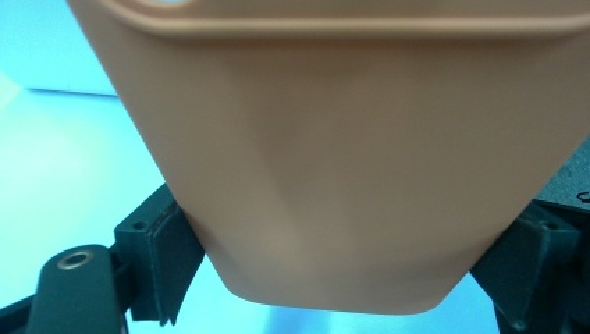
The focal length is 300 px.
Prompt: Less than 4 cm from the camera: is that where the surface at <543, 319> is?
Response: no

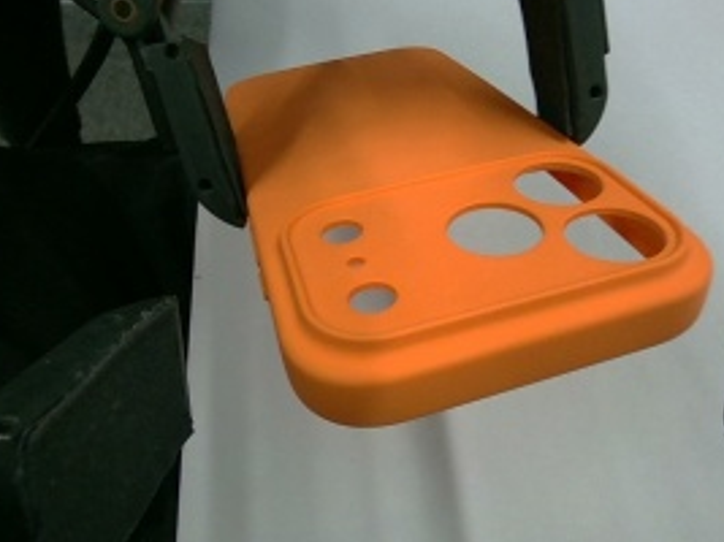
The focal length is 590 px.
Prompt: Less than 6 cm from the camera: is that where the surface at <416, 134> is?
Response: no

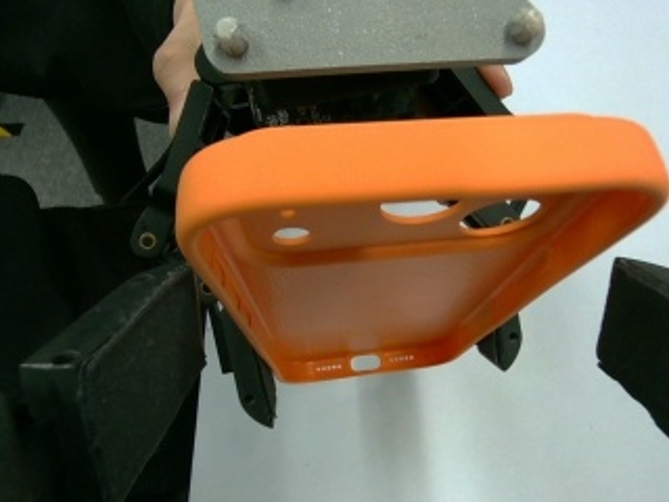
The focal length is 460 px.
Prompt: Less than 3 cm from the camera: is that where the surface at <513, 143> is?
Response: no

